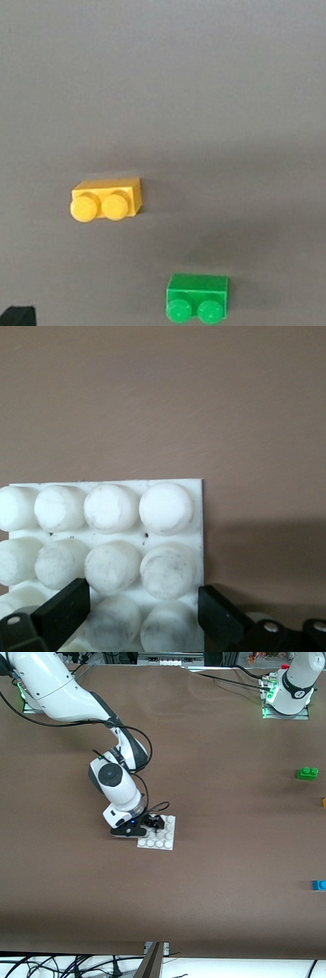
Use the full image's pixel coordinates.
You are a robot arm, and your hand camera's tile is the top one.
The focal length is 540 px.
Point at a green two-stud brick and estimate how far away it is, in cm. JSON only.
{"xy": [197, 298], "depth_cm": 55.1}
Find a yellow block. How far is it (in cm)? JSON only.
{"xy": [106, 198], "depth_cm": 52.7}
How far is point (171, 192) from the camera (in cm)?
57.8
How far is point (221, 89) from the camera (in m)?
0.559
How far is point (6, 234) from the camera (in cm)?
59.2
